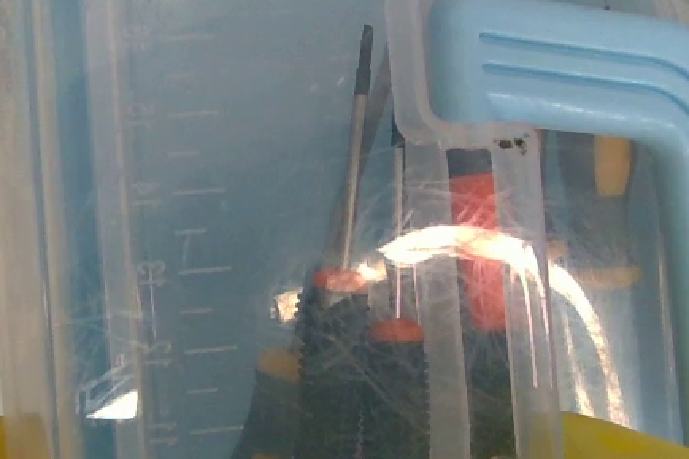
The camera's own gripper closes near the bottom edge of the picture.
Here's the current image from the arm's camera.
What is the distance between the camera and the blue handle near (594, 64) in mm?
Roughly 98 mm

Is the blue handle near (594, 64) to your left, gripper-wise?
No

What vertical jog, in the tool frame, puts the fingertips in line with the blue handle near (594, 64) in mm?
52 mm up

